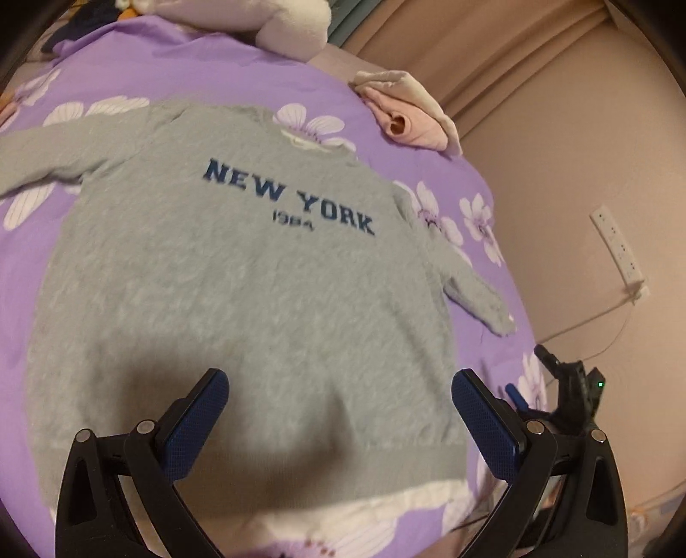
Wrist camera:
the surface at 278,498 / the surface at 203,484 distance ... 4.7 cm
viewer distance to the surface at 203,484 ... 10.6 cm
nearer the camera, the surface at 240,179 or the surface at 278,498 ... the surface at 278,498
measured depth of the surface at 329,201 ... 31.6 cm
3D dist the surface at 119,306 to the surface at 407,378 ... 25.4 cm
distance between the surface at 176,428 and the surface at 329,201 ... 30.1 cm
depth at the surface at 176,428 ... 6.3 cm
